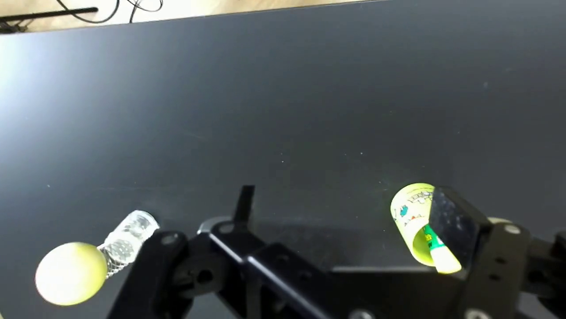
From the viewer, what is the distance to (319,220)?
0.543 m

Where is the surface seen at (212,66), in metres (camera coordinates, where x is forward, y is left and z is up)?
(0.446, 0.099, 0.130)

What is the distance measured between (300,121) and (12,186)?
0.473 m

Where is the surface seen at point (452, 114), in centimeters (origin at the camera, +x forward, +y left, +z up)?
(47.0, -24.3, 6.7)

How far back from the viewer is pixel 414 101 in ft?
1.519

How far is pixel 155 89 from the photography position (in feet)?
1.505

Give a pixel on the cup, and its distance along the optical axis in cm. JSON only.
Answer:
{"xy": [407, 208], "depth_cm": 47.5}

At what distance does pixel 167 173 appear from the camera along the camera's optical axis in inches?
20.11

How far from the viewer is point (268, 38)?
43.1cm

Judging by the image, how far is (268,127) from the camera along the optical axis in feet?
1.572

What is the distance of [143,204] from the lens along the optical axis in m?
0.535

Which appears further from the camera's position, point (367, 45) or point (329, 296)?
point (367, 45)

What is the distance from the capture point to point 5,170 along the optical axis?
1.679 ft

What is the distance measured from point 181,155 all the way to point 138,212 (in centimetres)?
13.1

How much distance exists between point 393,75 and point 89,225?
1.789ft

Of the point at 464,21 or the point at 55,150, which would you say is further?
the point at 55,150

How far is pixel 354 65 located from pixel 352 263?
34.3 centimetres

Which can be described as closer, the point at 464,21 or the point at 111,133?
the point at 464,21
